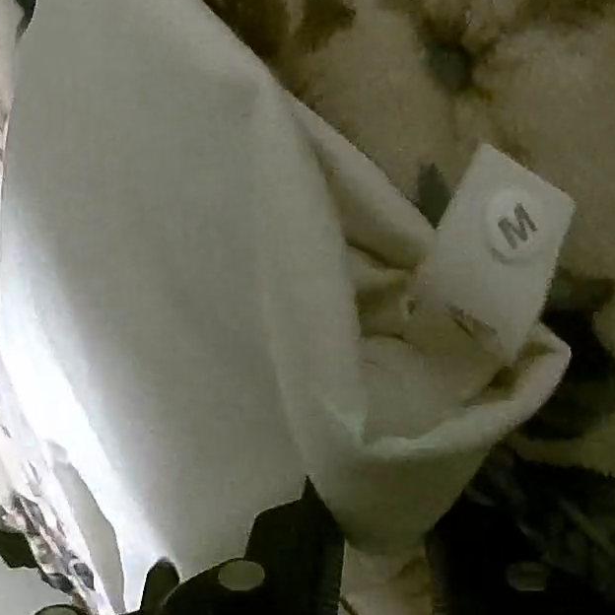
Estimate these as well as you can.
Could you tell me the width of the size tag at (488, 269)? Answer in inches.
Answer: Around 0.9 inches across.
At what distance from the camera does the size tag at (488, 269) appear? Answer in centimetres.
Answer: Roughly 10.3 centimetres.
